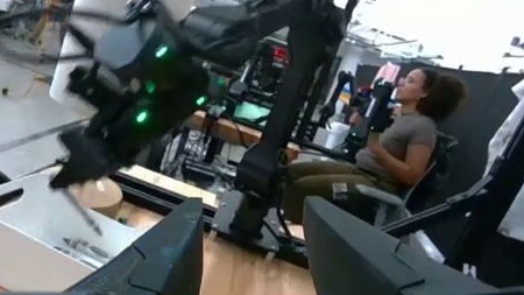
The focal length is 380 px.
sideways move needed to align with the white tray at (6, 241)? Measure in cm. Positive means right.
-23.9
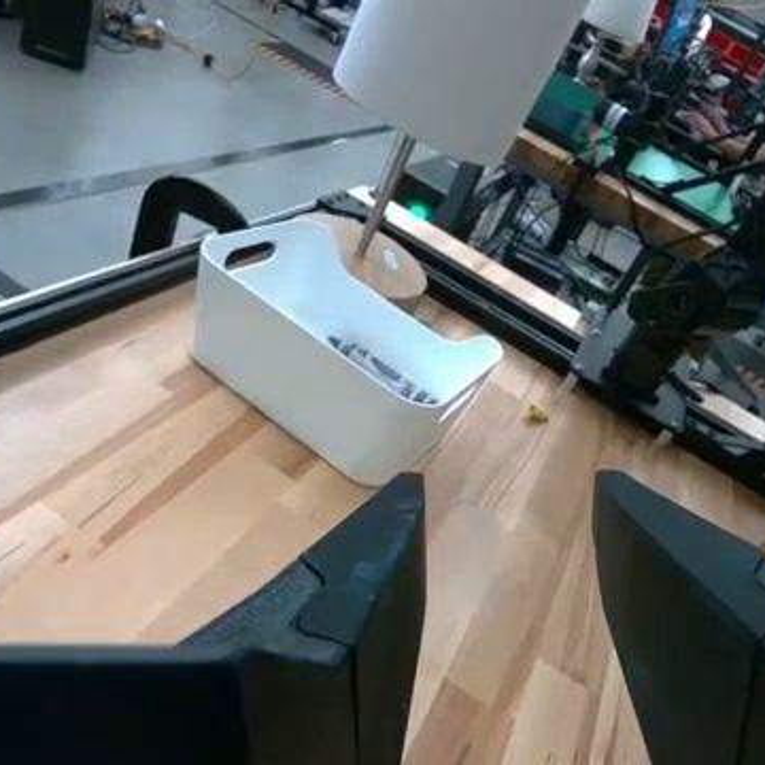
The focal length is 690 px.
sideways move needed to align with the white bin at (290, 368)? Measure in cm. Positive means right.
-11.5
